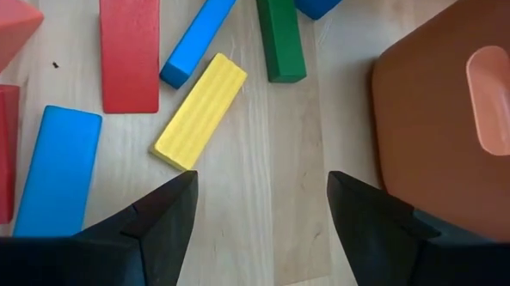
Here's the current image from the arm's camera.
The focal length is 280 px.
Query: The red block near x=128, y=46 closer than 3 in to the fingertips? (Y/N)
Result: N
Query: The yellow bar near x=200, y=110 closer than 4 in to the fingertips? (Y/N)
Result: Y
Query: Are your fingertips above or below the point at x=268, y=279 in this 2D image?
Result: above
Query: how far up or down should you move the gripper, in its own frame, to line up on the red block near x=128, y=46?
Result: up by 1.8 in
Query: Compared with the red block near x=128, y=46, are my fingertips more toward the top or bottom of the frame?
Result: bottom
